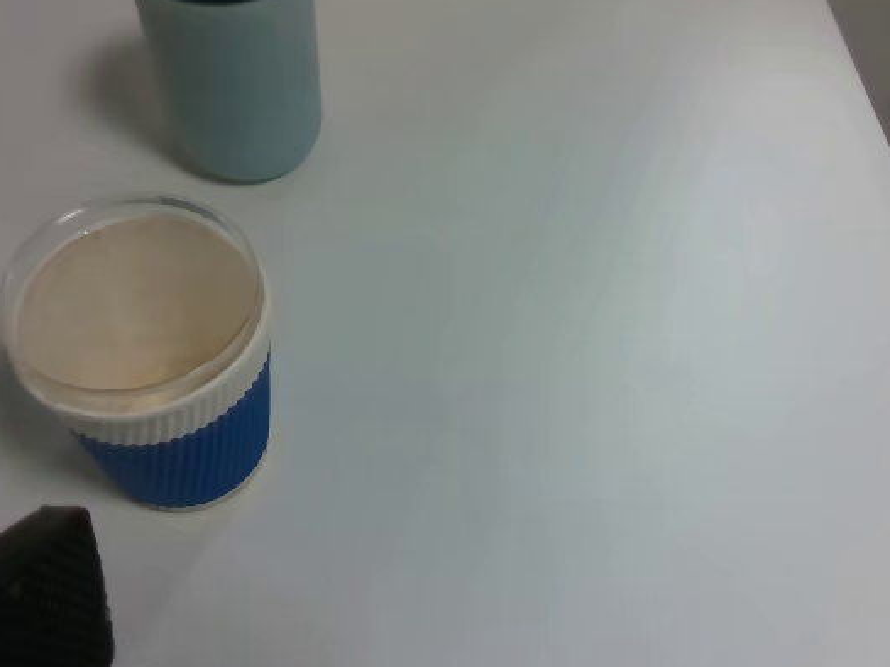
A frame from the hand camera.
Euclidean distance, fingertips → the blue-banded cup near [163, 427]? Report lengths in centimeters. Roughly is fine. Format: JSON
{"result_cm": 20}
